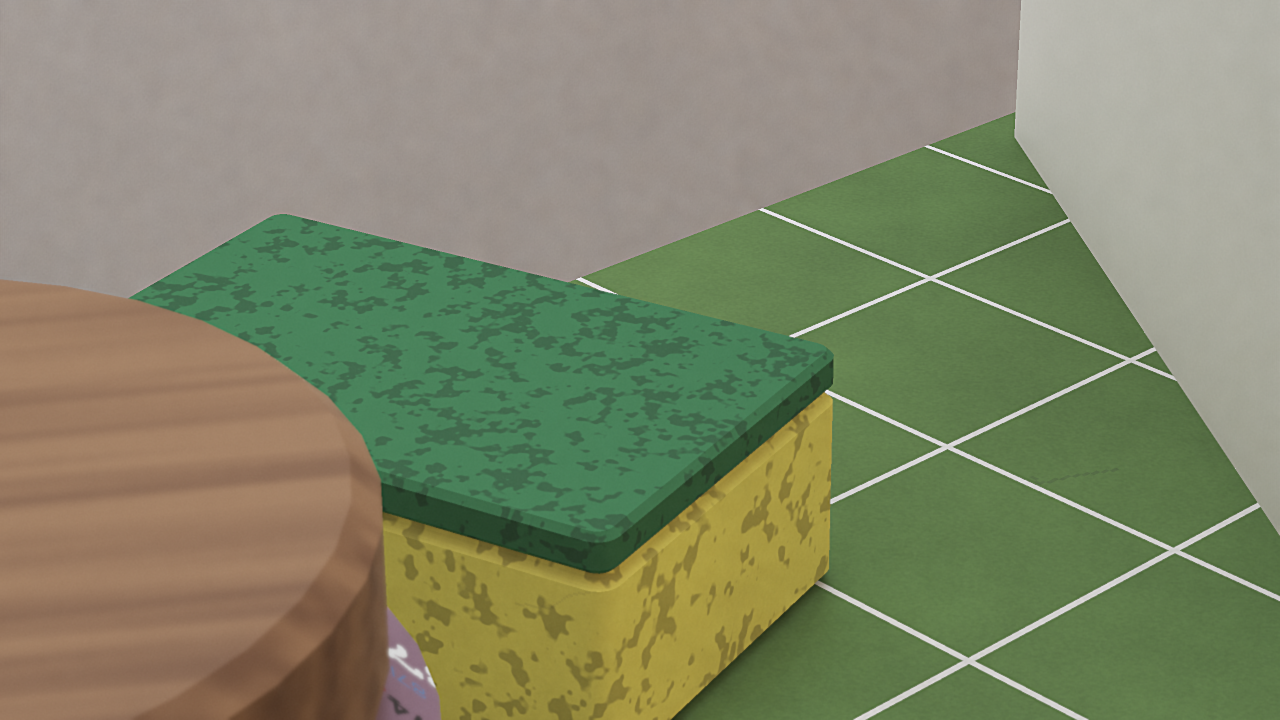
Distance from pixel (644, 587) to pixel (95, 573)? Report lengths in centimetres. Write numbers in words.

nineteen centimetres

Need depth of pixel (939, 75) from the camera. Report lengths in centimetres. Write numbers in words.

ninety-eight centimetres

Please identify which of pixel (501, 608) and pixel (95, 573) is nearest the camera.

pixel (95, 573)

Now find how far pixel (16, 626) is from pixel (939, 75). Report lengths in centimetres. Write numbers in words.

eighty-one centimetres

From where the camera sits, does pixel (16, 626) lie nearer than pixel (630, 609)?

yes

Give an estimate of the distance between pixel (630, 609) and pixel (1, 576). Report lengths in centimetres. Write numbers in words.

nineteen centimetres

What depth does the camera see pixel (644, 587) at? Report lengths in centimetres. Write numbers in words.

thirty-eight centimetres

